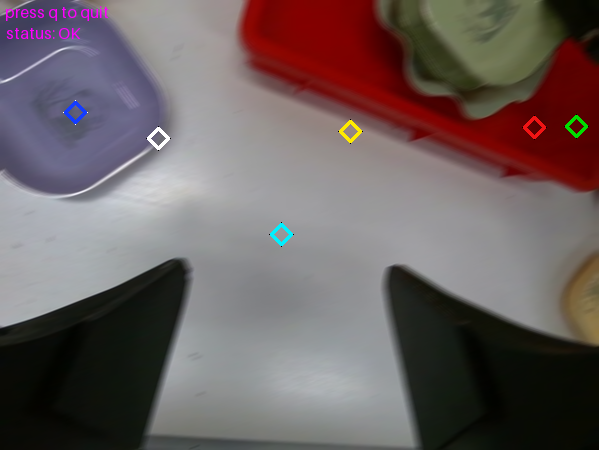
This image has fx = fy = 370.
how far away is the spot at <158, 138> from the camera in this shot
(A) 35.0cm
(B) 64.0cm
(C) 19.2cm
A
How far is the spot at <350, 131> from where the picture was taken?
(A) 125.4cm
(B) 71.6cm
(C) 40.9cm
C
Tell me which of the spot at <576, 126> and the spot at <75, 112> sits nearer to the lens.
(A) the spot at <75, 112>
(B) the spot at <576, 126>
A
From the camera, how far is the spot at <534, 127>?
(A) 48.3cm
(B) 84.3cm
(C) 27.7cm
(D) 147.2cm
A
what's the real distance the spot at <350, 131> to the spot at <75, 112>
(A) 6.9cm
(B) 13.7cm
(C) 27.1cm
C
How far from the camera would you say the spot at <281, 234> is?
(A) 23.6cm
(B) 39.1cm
B
